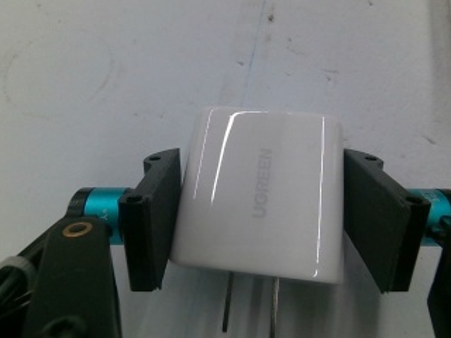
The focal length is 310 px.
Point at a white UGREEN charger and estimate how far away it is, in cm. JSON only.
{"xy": [260, 220], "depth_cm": 7.4}
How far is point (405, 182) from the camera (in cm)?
11.2
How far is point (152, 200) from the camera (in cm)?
6.9
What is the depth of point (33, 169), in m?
0.122
